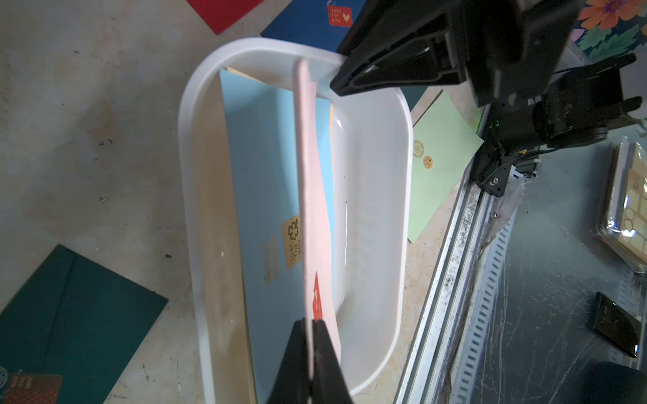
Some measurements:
[request] Depth of point x=371, y=345 from the viewer?
[reply] 0.199 m
[request] If you stretched a string from point x=65, y=236 straight to point x=285, y=383, how long would it be?
[reply] 0.276 m
[request] Roughly how far is point x=569, y=133 from point x=532, y=35 in the actual scene?
[reply] 0.332 m
[request] Compute the depth of point x=285, y=383 in camera coordinates.
[reply] 0.064 m
[request] What depth does the camera see point x=56, y=249 at?
[reply] 0.213 m
[request] Camera-to-point x=65, y=236 range?
[reply] 0.216 m
[request] Need the farther of point x=532, y=35 and point x=569, y=133 from the camera.
[reply] point x=569, y=133
